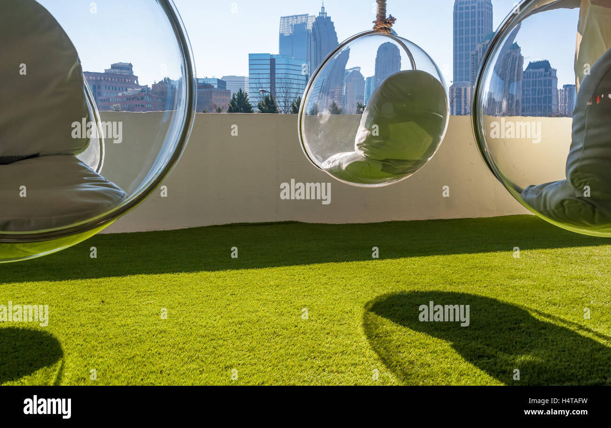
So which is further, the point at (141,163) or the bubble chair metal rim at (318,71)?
bubble chair metal rim at (318,71)
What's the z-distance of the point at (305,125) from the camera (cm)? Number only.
439.2
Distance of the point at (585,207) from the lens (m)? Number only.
2.830
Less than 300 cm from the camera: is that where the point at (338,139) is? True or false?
False.
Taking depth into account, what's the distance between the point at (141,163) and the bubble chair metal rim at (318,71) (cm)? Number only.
167.6
